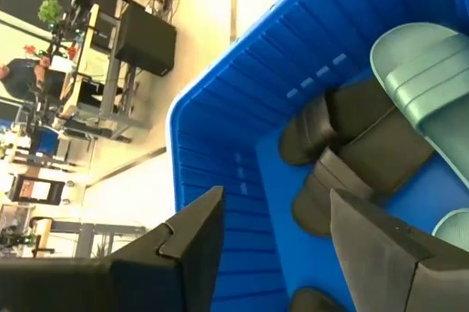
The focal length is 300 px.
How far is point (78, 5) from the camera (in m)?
3.600
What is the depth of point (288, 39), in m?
0.416
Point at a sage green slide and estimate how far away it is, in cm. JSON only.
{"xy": [445, 83], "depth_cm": 31.3}
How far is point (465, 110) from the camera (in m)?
0.324
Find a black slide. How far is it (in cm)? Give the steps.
Position in the image: (338, 115)
Opposite edges: (316, 99), (345, 143)
Apparent size = √((345 - 316)² + (143 - 99)²) = 53 px
Actual size ≈ 8.5 cm
Distance from the camera = focal length × actual size / apparent size = 300 × 8.5 / 53 = 48.1 cm
